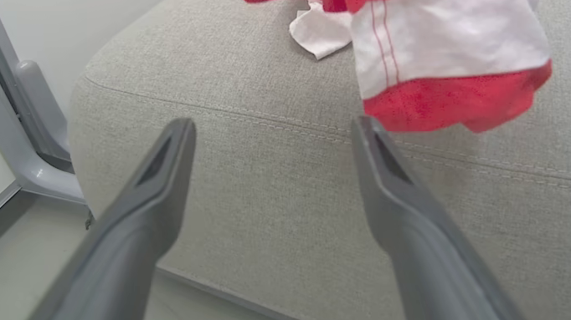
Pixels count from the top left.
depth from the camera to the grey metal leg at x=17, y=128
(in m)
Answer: It's 0.642 m away.
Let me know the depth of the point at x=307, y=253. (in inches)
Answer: I'd estimate 13.9 in.
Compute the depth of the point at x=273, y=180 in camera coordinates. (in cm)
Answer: Roughly 32.6 cm from the viewpoint.
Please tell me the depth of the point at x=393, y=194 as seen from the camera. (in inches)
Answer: About 3.1 in from the camera.
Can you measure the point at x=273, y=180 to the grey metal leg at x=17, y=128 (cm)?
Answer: About 52.8 cm.
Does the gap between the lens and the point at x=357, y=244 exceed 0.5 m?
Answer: no
